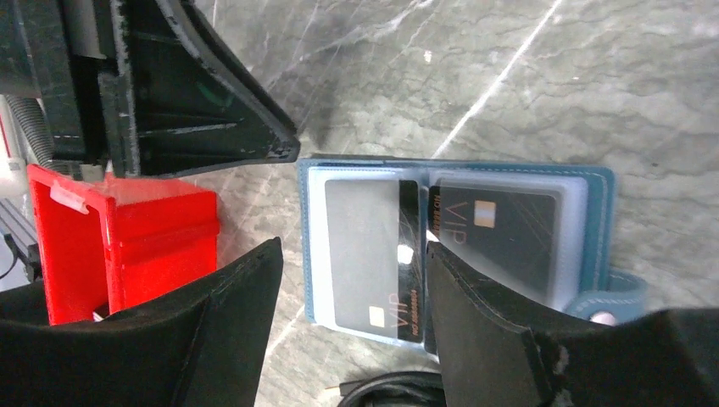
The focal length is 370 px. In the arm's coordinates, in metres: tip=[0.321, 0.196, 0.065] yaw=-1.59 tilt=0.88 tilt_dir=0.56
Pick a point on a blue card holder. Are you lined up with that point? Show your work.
Blue card holder: pixel (612, 292)
Spot straight below the gripper: (402, 227)
Error right in the image: about 0.090 m
Error up in the image: about -0.015 m
Image right, in the arm's axes = (cos(yaw), sin(yaw)) = (cos(-1.59), sin(-1.59)) = (-0.019, -1.000)
Image up, in the arm's axes = (-sin(yaw), cos(yaw)) = (1.000, -0.019)
Move = error right * image right + error up * image up = 0.090 * (-0.019, -1.000) + (-0.015) * (1.000, -0.019) = (-0.017, -0.090) m
New position = tip + move = (0.321, 0.196) + (-0.017, -0.090) = (0.304, 0.106) m
Distance to move = sqrt((-0.017)^2 + (-0.090)^2) = 0.092 m
Lined up (within 0.02 m)? 0.092 >= 0.02, so no
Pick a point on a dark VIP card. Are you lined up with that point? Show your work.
Dark VIP card: pixel (490, 220)
Spot straight below the gripper: (402, 227)
Error right in the image: about 0.044 m
Error up in the image: about 0.009 m
Image right, in the arm's axes = (cos(yaw), sin(yaw)) = (cos(-1.59), sin(-1.59)) = (-0.019, -1.000)
Image up, in the arm's axes = (-sin(yaw), cos(yaw)) = (1.000, -0.019)
Move = error right * image right + error up * image up = 0.044 * (-0.019, -1.000) + 0.009 * (1.000, -0.019) = (0.008, -0.044) m
New position = tip + move = (0.321, 0.196) + (0.008, -0.044) = (0.329, 0.152) m
Distance to move = sqrt(0.008^2 + (-0.044)^2) = 0.045 m
Lined up (within 0.02 m)? 0.045 >= 0.02, so no
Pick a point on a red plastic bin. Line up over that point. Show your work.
Red plastic bin: pixel (128, 231)
Spot straight below the gripper: (402, 227)
Error right in the image: about -0.155 m
Error up in the image: about -0.011 m
Image right, in the arm's axes = (cos(yaw), sin(yaw)) = (cos(-1.59), sin(-1.59)) = (-0.019, -1.000)
Image up, in the arm's axes = (-sin(yaw), cos(yaw)) = (1.000, -0.019)
Move = error right * image right + error up * image up = -0.155 * (-0.019, -1.000) + (-0.011) * (1.000, -0.019) = (-0.008, 0.155) m
New position = tip + move = (0.321, 0.196) + (-0.008, 0.155) = (0.313, 0.351) m
Distance to move = sqrt((-0.008)^2 + 0.155^2) = 0.155 m
Lined up to begin with (within 0.02 m)? 0.155 >= 0.02, so no
